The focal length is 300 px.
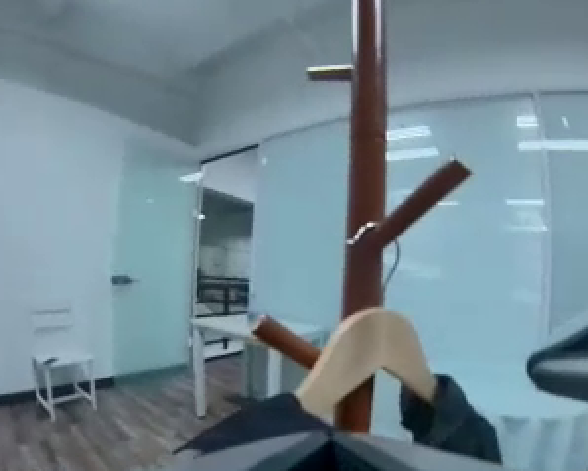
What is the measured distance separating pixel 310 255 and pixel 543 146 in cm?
181.6

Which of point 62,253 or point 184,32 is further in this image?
point 184,32

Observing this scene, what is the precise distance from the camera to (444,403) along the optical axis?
0.667 feet

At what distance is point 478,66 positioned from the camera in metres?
1.815

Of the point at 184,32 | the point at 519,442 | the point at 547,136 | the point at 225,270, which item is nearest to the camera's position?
the point at 519,442

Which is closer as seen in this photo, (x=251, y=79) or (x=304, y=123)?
(x=304, y=123)

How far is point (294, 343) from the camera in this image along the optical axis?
0.200 meters

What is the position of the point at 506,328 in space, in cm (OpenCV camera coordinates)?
(130.3, 53.0, 149.7)

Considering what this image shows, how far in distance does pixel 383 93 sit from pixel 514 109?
2073 mm

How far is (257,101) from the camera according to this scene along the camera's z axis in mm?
2949

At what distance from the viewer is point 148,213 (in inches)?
111.67

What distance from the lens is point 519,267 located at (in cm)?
151.4

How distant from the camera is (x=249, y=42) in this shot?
2.869 m

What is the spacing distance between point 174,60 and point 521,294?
3.891m

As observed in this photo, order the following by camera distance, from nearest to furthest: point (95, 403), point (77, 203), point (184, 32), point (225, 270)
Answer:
point (95, 403)
point (77, 203)
point (184, 32)
point (225, 270)

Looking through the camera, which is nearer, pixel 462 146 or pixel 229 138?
pixel 462 146

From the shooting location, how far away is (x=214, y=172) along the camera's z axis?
3.656m

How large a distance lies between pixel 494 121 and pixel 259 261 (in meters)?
2.130

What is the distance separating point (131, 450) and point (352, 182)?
2.102 meters

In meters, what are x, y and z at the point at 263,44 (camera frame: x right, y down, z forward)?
(-0.333, -1.961, 2.891)

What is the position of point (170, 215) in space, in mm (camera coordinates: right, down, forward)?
(-1271, -227, 3035)

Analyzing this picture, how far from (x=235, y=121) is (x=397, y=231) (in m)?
3.197

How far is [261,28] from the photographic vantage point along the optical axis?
267.0cm
